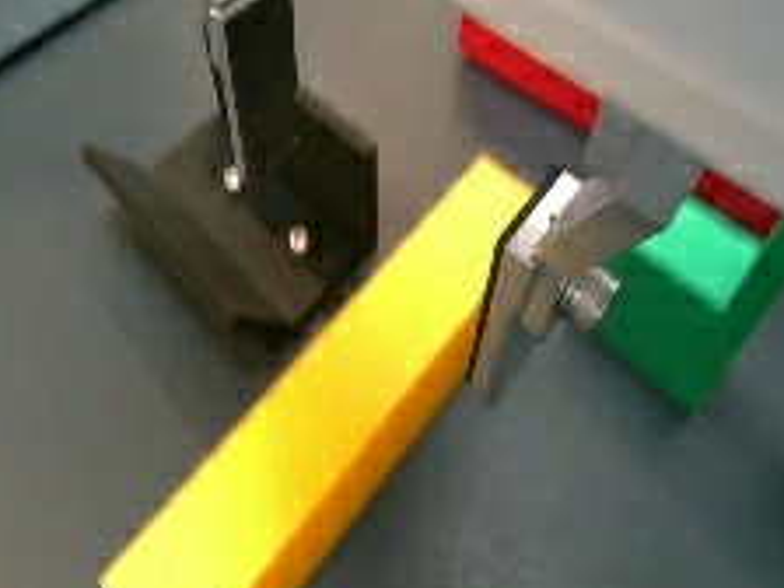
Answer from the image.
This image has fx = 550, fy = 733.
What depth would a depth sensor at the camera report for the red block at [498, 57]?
About 315 millimeters
